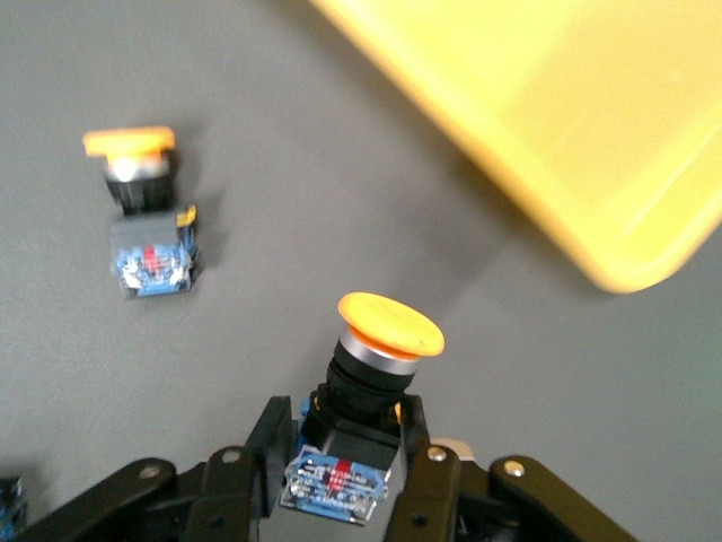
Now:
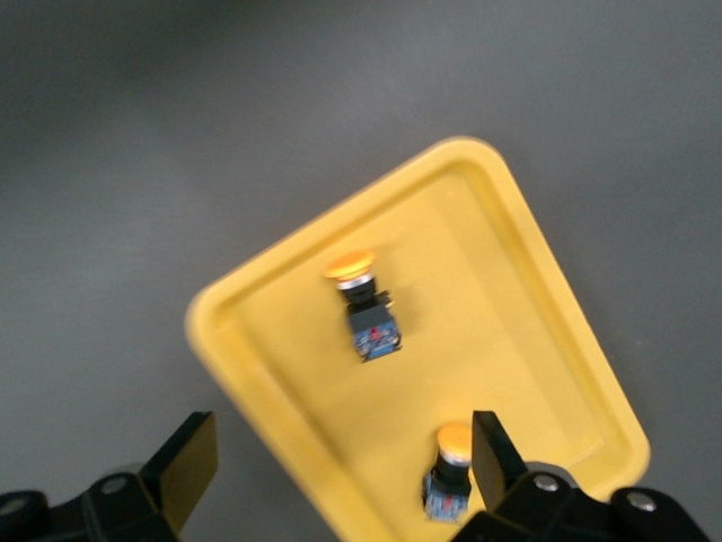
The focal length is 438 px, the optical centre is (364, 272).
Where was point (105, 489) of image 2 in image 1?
on the gripper
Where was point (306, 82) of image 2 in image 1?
out of view
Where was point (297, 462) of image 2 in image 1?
[449, 102]
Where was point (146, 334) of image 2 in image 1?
out of view
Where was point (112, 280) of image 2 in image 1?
out of view
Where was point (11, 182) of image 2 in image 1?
out of view
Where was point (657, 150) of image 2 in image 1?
out of view
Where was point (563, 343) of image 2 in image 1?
out of view
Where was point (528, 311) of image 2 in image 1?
out of view
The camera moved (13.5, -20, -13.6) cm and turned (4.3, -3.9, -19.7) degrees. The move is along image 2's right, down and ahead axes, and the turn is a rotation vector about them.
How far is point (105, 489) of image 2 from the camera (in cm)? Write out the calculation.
Match in image 1: it moves with the camera, so can't triangulate
Depth ≈ 10.3 cm
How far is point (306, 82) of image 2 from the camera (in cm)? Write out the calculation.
Match in image 1: out of view, so can't triangulate
Depth ≈ 32.0 cm
